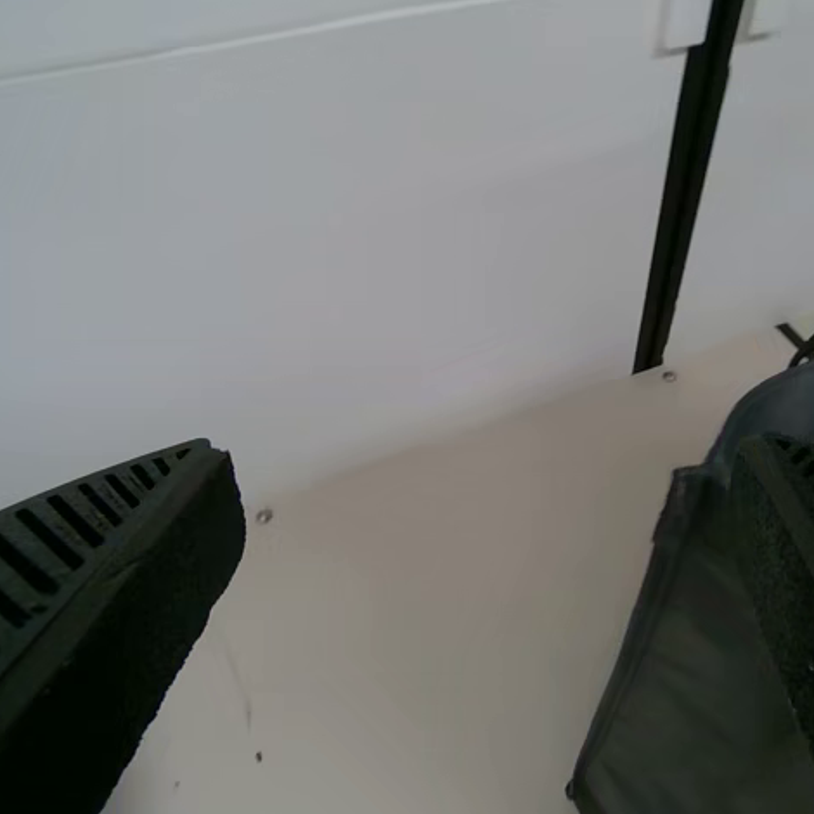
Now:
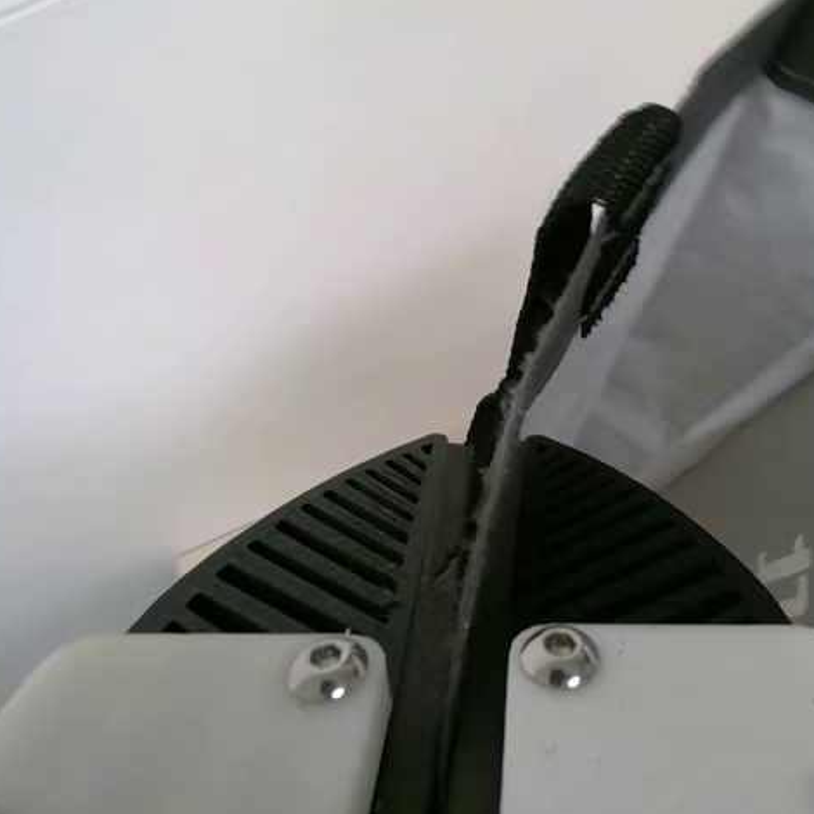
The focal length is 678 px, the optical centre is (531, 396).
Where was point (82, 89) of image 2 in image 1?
[151, 121]
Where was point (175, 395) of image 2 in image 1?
[130, 389]
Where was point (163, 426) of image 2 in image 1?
[108, 418]
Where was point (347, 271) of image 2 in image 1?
[308, 302]
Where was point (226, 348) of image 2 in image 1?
[188, 352]
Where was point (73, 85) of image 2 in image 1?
[146, 117]
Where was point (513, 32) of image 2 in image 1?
[471, 144]
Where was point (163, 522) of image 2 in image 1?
hidden
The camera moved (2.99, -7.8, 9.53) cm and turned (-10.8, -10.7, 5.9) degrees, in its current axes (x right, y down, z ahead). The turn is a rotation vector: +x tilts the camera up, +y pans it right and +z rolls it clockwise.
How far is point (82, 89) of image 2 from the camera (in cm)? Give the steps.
In image 1: (151, 121)
Lens distortion: small
Corrected for the turn = (151, 121) rotated by (10.8, 10.7, -5.9) degrees = (246, 27)
Shift in x = 246 - 82 = 164 px
Pixels from centre = 246 - 531 = -285 px
Depth = (focal length * move right - pixels from centre * move ahead) / shift = (678 * 2.99 - (-285) * 9.53) / 164 = (2027.22 - (-2716.05)) / 164 = 4743.27 / 164 = 28.9 cm
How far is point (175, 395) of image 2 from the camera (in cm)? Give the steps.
In image 1: (130, 389)
Lens distortion: small
Corrected for the turn = (130, 389) rotated by (10.8, 10.7, -5.9) degrees = (276, 298)
Shift in x = 276 - 175 = 101 px
Pixels from centre = 276 - 531 = -255 px
Depth = (focal length * move right - pixels from centre * move ahead) / shift = (678 * 2.99 - (-255) * 9.53) / 101 = (2027.22 - (-2430.15)) / 101 = 4457.37 / 101 = 44.1 cm
